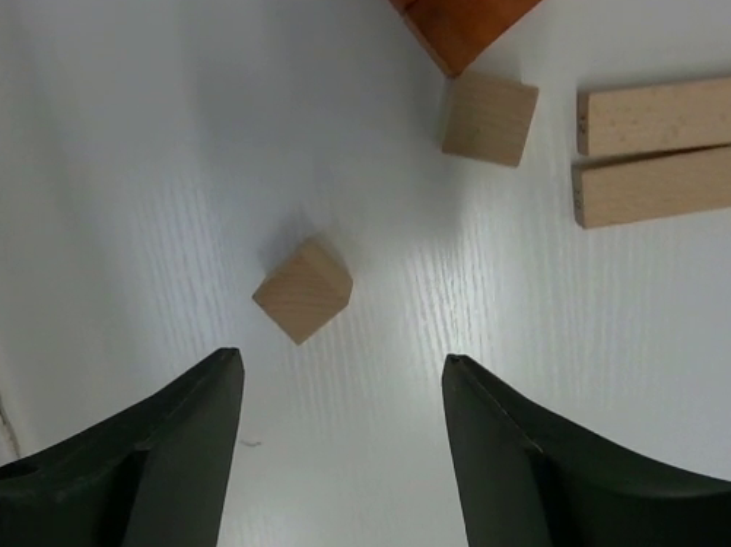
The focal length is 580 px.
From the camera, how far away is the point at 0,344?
28.2 centimetres

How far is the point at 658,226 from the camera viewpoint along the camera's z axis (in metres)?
0.251

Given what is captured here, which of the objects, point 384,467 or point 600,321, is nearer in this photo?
point 600,321

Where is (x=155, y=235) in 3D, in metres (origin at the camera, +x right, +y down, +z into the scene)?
(-0.098, -0.018, 0.264)

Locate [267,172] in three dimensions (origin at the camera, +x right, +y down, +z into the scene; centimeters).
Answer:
(-4.3, -4.4, 25.3)

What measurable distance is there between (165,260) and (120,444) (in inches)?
7.57

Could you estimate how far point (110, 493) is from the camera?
0.226ft

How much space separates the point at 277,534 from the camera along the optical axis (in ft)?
1.009

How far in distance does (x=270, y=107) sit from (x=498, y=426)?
189 millimetres

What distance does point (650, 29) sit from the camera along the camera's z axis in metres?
0.230

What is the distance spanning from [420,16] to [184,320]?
0.171m

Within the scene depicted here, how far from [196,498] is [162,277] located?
0.180 meters

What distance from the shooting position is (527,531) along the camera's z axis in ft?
0.267

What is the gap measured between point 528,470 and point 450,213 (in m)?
0.183

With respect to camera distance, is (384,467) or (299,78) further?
(384,467)

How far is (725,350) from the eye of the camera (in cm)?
26.6

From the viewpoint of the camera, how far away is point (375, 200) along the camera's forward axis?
25.5cm

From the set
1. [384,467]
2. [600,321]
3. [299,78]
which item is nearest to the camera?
[299,78]

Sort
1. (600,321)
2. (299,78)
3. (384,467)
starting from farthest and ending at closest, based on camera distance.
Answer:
1. (384,467)
2. (600,321)
3. (299,78)

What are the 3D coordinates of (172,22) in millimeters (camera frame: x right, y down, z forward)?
(-80, -104, 237)

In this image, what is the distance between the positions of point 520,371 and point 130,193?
0.653 ft

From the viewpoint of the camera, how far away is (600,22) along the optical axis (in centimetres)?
23.0

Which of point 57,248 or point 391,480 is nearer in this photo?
point 57,248
